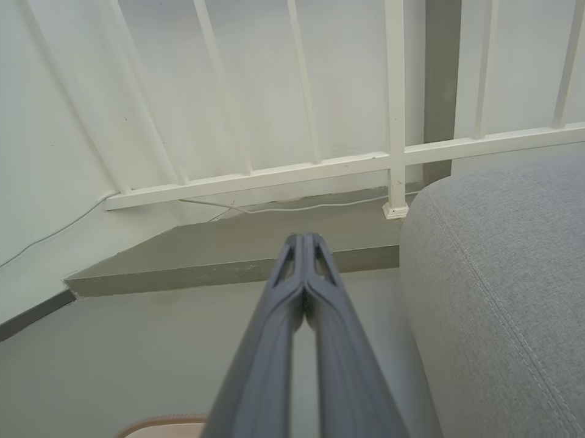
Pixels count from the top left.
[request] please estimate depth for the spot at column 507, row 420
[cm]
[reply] 20.4 cm.
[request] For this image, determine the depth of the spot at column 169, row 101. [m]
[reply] 0.892 m.
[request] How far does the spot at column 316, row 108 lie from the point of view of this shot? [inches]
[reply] 34.8 in.
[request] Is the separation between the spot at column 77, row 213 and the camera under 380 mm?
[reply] No.
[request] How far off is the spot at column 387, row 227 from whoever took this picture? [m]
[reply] 0.757 m.
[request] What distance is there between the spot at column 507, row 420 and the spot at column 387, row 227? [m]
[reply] 0.573 m.
